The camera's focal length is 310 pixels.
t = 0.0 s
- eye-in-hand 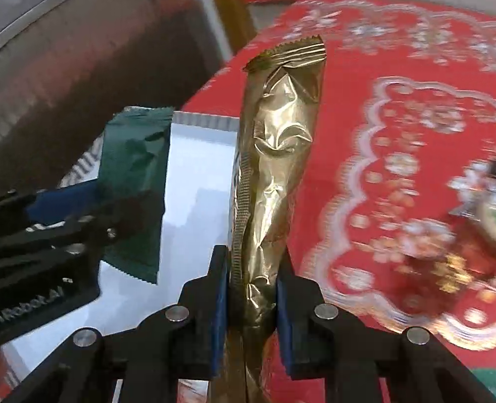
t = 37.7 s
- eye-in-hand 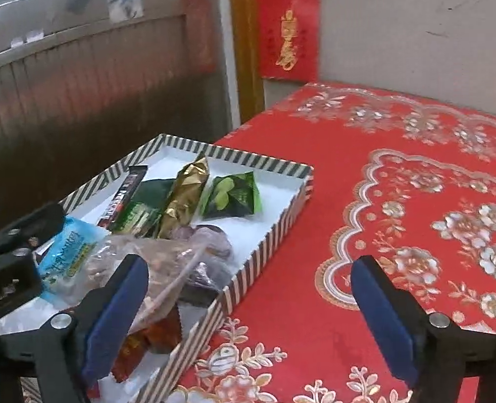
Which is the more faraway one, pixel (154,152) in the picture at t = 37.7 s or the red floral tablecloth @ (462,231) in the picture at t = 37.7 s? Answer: Pixel (154,152) in the picture at t = 37.7 s, I'd say.
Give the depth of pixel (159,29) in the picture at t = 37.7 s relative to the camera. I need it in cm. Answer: 53.7 centimetres, roughly.
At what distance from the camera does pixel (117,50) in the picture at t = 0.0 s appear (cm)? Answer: 47.8 centimetres, roughly.
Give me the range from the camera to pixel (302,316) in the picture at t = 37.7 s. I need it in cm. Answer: About 22.4 centimetres from the camera.
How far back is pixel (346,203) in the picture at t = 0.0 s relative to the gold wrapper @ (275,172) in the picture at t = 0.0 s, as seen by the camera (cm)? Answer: The gap is 13.6 centimetres.
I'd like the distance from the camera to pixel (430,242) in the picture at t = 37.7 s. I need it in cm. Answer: About 26.7 centimetres from the camera.
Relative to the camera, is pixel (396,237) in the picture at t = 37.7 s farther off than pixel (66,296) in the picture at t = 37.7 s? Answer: yep
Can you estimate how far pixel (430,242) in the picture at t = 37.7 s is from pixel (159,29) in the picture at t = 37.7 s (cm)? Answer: Best guess: 60.5 centimetres.
